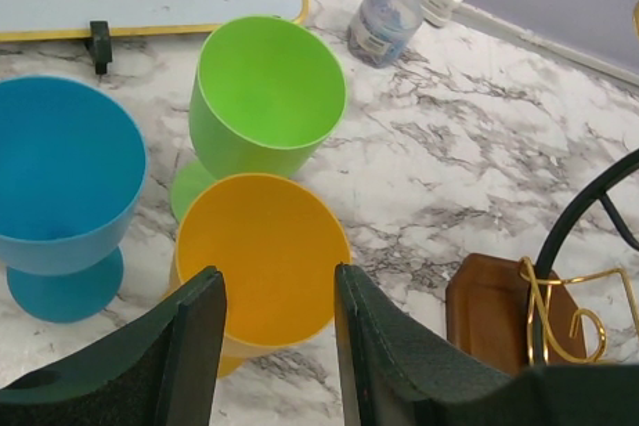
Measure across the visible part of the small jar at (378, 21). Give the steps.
True span: about 5.4 cm
Edges: (358, 10), (409, 39)
Apparent span = sqrt((409 - 358)^2 + (39 - 10)^2) = 59 px
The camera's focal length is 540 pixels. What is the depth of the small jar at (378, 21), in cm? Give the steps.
Distance from the camera = focal length * true span / apparent span = 540 * 5.4 / 59 = 49.4 cm
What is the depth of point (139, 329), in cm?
9.7
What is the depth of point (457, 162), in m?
0.526
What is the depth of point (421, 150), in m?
0.518
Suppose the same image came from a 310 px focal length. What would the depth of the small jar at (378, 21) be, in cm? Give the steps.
Distance from the camera = focal length * true span / apparent span = 310 * 5.4 / 59 = 28.4 cm
